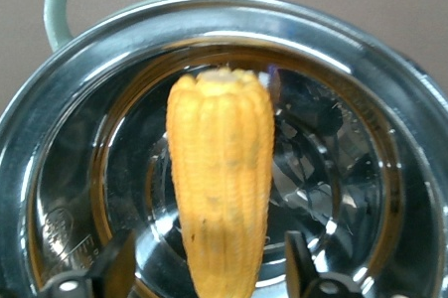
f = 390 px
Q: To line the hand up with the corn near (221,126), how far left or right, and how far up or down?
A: Move the gripper 3 millimetres to the right and 52 millimetres up.
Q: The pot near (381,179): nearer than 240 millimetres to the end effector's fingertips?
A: yes
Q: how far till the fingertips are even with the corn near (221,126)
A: Still 13 millimetres.
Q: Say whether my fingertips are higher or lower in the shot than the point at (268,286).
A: In the shot, the fingertips appear higher than the point at (268,286).
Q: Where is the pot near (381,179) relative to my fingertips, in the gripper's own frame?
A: Measured from the fingertips in the gripper frame, the pot near (381,179) lies 86 millimetres to the right, 20 millimetres up and 37 millimetres forward.
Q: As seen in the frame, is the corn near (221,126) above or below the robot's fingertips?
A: The corn near (221,126) appears above the robot's fingertips in the frame.
